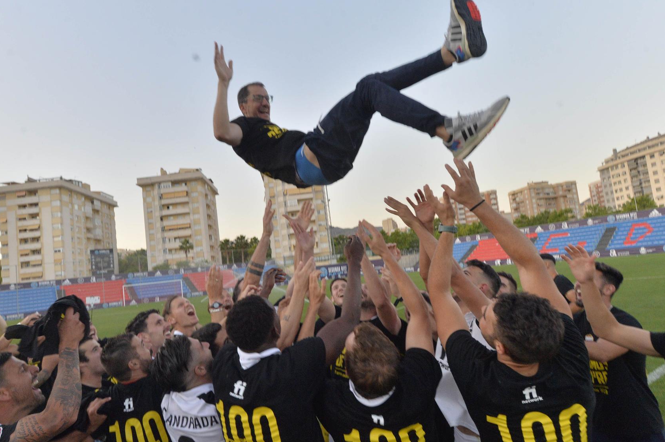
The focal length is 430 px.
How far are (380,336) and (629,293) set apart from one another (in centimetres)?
1317

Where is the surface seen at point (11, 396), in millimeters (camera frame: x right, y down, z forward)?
(-1881, 1030, 2441)

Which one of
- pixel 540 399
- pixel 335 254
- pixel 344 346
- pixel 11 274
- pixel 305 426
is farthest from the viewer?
pixel 11 274

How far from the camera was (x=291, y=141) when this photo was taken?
3696 mm

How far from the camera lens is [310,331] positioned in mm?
2911

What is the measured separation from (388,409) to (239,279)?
3.57 m

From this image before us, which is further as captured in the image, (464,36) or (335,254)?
(335,254)

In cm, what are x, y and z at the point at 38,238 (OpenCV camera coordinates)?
(-4593, 280, 6533)

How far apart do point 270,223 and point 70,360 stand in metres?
2.32

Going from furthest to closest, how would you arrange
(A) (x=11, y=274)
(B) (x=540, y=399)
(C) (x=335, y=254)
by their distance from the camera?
(A) (x=11, y=274), (C) (x=335, y=254), (B) (x=540, y=399)

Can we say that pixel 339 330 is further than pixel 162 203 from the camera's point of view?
No

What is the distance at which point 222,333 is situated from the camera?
365cm

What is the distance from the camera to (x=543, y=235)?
31522 millimetres

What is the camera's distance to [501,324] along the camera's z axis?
197 centimetres

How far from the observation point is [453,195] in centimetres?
252

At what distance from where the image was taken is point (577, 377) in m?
2.04

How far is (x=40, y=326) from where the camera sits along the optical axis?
257 centimetres

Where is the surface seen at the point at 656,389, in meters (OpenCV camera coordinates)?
(3.82, 1.99, 5.11)

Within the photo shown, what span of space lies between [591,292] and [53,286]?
35.2 meters

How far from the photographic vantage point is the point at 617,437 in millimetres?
2989

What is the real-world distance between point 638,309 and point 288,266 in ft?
98.4

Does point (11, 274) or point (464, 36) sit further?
point (11, 274)

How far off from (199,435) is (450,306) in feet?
5.69
